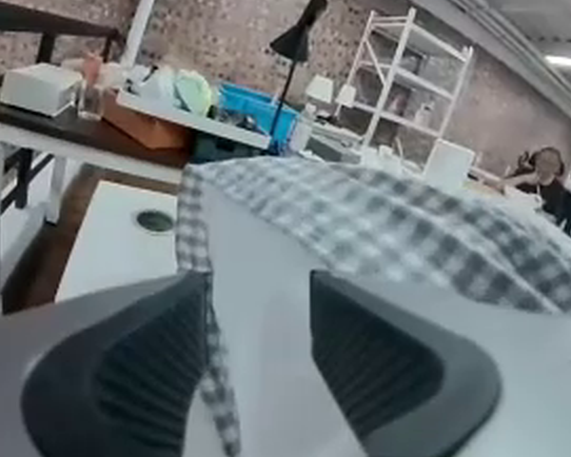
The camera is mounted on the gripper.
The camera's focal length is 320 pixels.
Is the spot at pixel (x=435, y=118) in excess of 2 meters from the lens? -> yes
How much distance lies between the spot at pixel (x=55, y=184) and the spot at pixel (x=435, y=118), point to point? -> approx. 3.87 meters
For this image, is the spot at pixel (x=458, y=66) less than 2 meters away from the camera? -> no
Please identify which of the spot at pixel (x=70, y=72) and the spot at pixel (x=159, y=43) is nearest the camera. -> the spot at pixel (x=70, y=72)
